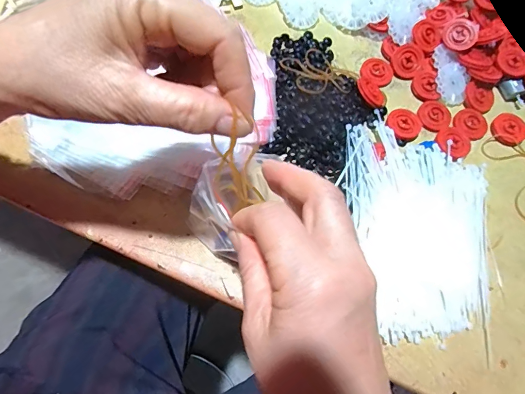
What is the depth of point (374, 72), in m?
0.383
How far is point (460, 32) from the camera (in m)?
0.378
